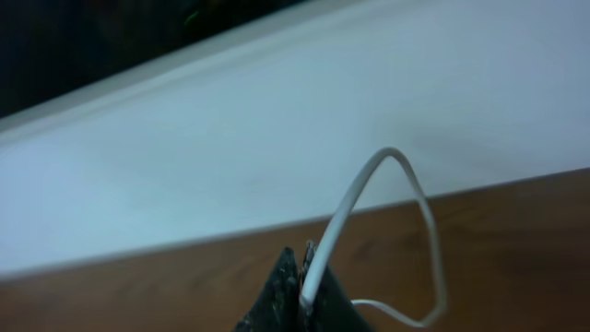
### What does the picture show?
A thin, pale, looping strand rises from a dark gripper in front of a blurry brown surface and a broad white band.

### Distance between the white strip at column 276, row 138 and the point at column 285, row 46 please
Roughly 14.5 centimetres in a straight line.

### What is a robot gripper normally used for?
Grasping and holding things

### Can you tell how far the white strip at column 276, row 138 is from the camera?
46.8 centimetres from the camera.

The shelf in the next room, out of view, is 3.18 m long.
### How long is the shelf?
The shelf is 3.18 m long.

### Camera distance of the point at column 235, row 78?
The depth is 40.3 centimetres.

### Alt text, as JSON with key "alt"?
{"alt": "A pale, bent cord-like strand at a dark gripper, with a blurred white band and brown surface behind"}

